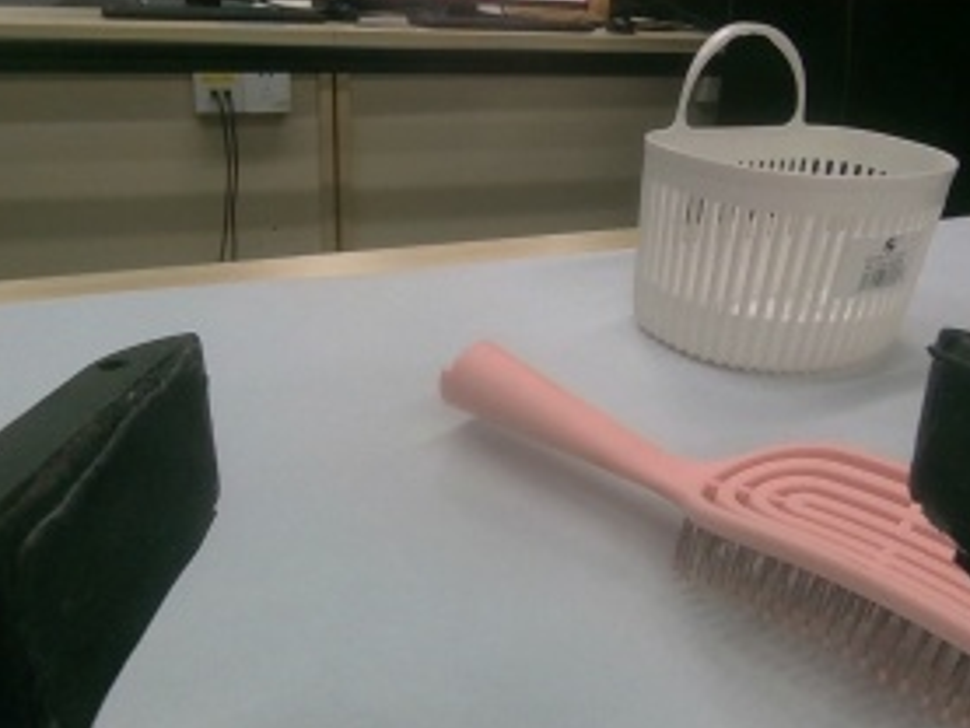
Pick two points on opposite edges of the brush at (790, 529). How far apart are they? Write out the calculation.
Real size ≈ 5.7 cm
Edge pixels: (751, 600), (836, 447)
Size in the image = √((836 - 751)² + (600 - 447)²) = 175 px
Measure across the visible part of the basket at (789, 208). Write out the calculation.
Real size ≈ 14.0 cm
Edge pixels: (645, 161), (922, 259)
Size in the image = √((922 - 645)² + (259 - 161)²) = 294 px
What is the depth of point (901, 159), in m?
0.41
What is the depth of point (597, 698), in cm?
19.9
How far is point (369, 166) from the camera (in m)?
1.58
